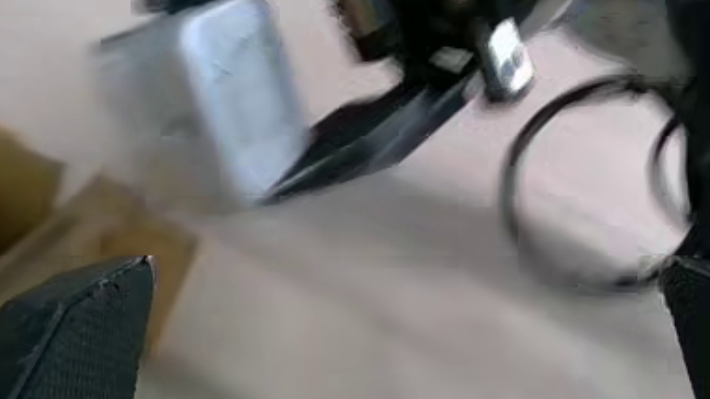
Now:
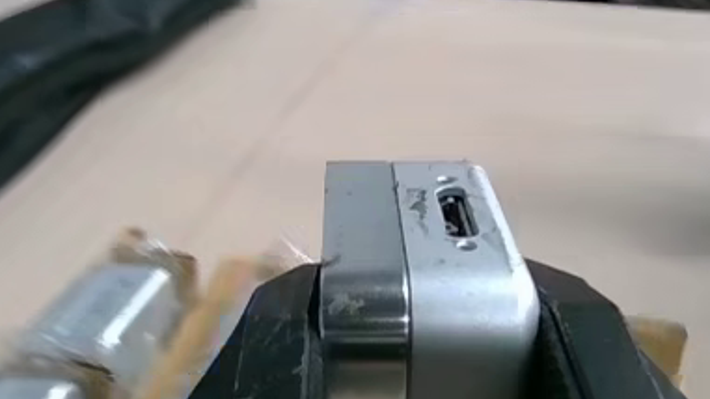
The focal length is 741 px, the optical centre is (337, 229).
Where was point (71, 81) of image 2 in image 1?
out of view
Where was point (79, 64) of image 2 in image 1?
out of view
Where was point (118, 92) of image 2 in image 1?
out of view
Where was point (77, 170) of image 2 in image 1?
out of view
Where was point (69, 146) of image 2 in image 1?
out of view
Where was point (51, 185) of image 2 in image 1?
out of view
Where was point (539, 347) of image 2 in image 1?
on the gripper
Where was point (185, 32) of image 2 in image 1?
out of view
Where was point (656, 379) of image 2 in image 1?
on the gripper
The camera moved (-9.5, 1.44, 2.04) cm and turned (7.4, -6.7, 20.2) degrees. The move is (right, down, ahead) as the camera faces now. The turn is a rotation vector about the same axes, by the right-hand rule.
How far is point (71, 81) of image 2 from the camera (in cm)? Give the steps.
Same point in image 1: out of view, so can't triangulate
Estimated depth ≈ 40.6 cm
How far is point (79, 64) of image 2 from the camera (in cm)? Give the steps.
Same point in image 1: out of view, so can't triangulate
Estimated depth ≈ 41.2 cm
